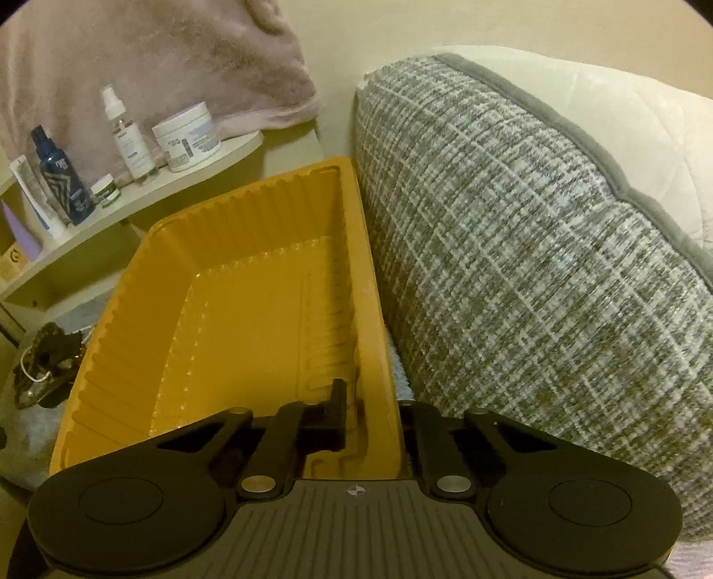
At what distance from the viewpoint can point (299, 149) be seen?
35.5cm

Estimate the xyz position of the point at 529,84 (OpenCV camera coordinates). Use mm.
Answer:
(147, -192, 211)

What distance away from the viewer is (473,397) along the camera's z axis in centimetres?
13.7

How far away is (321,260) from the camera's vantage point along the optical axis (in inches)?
10.06

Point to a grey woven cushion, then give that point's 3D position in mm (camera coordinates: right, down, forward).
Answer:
(535, 267), at (66, -15, 112)

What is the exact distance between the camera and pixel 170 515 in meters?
0.041

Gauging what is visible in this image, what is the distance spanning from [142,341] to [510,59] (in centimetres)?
38.3

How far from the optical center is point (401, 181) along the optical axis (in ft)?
0.577

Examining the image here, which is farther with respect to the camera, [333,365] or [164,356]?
[164,356]

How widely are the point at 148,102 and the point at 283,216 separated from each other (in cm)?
22.3

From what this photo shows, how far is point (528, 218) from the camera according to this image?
0.117m

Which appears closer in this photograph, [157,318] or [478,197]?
[478,197]

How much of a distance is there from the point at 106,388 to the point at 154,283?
98 mm

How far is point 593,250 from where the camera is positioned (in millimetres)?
98

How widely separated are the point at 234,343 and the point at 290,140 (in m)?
0.251

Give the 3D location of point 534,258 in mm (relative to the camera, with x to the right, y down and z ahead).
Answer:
(67, -19, 113)

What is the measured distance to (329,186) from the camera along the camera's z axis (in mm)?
254

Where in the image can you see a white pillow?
(647, 146)

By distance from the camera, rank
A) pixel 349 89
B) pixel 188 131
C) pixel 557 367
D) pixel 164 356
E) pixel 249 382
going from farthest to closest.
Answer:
1. pixel 349 89
2. pixel 188 131
3. pixel 164 356
4. pixel 249 382
5. pixel 557 367
